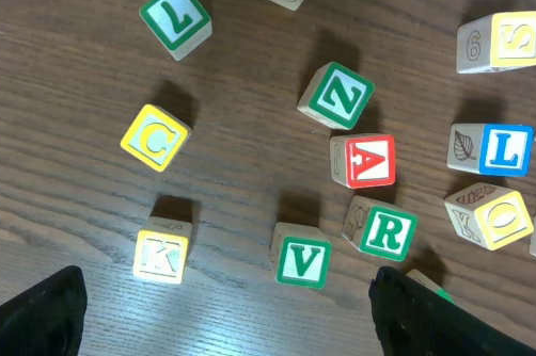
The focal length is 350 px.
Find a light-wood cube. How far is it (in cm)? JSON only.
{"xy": [487, 210], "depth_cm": 20.8}
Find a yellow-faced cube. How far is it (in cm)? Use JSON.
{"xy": [157, 133], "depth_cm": 19.9}
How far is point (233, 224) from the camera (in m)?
0.237
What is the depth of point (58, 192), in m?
0.233
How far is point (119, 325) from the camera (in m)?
0.245
